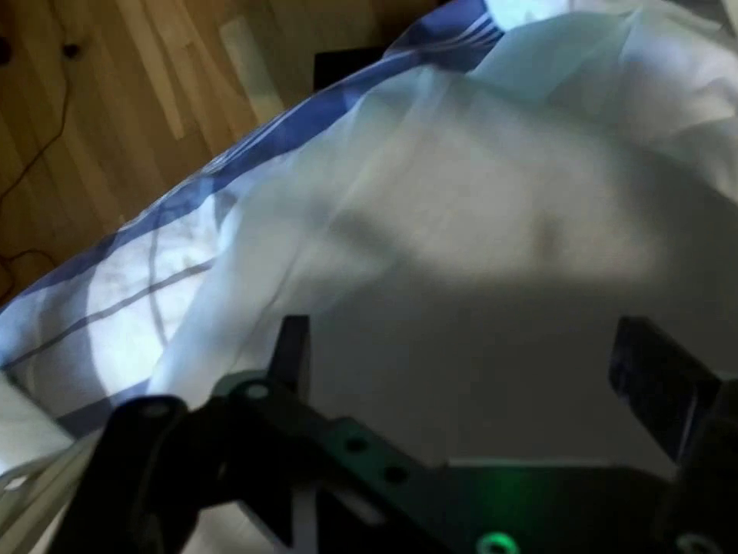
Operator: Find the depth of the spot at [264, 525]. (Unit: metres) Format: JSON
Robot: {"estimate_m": 0.11}
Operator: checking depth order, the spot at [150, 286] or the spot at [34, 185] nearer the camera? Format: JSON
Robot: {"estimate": "spot at [150, 286]"}
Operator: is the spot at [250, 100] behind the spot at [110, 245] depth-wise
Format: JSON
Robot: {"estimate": true}
